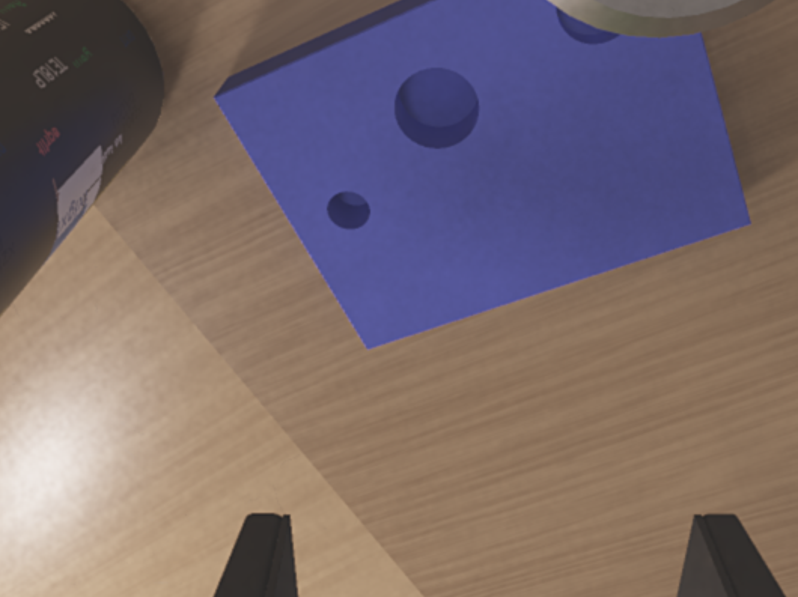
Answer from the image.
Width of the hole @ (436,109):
2.6 cm
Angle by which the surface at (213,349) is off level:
2 deg
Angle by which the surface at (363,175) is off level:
0 deg
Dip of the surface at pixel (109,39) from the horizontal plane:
90 deg
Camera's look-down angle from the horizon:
55 deg
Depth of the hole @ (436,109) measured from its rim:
1.7 cm
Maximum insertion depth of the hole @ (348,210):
1.7 cm
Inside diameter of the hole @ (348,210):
1.4 cm
